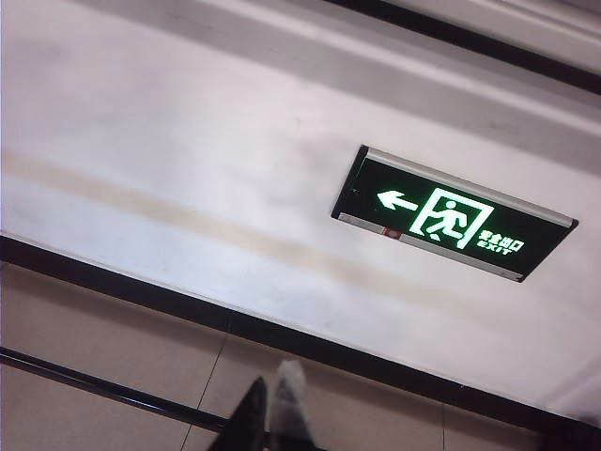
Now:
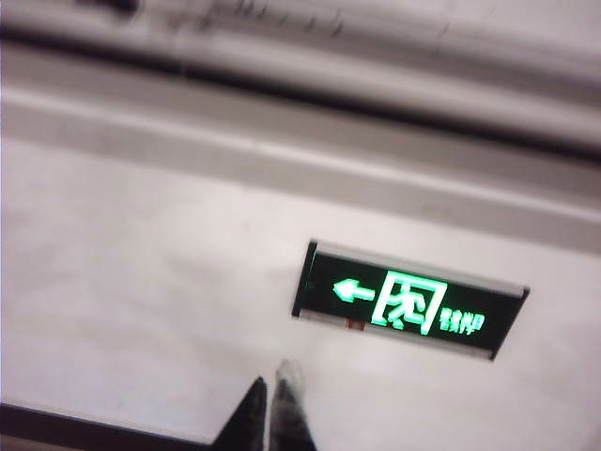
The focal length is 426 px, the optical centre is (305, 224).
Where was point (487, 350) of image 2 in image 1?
[518, 273]
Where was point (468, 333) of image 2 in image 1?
[504, 252]
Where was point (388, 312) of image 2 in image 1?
[427, 225]
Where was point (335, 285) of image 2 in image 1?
[379, 194]
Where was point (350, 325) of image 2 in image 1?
[387, 233]
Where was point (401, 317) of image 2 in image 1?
[439, 231]
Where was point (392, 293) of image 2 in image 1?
[435, 209]
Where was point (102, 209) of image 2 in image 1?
[152, 86]
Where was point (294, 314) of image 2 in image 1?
[333, 216]
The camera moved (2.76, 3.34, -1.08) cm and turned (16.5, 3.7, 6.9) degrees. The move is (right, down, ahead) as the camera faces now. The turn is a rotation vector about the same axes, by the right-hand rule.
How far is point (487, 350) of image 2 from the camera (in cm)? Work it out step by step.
In image 1: (518, 273)
Lens distortion: small
With the camera's turn undone = (518, 273) rotated by (-16.5, -3.7, -6.9) degrees = (510, 375)
Shift in y = 375 − 350 = 25 px
Pixels from centre = 375 − 224 = 151 px
Depth = (focal length × move down − pixels from centre × move ahead) ÷ shift = (426 × 3.34 − 151 × (-1.08)) ÷ 25 = (1422.84 − (-163.08)) ÷ 25 = 1585.92 ÷ 25 = 63.4 cm
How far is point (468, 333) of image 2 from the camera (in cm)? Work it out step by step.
In image 1: (504, 252)
Lens distortion: small
With the camera's turn undone = (504, 252) rotated by (-16.5, -3.7, -6.9) degrees = (490, 354)
Shift in x = 490 − 468 = 22 px
Pixels from centre = 490 − 305 = 185 px
Depth = (focal length × move right − pixels from centre × move ahead) ÷ shift = (426 × 2.76 − 185 × (-1.08)) ÷ 22 = (1175.76 − (-199.8)) ÷ 22 = 1375.56 ÷ 22 = 62.5 cm
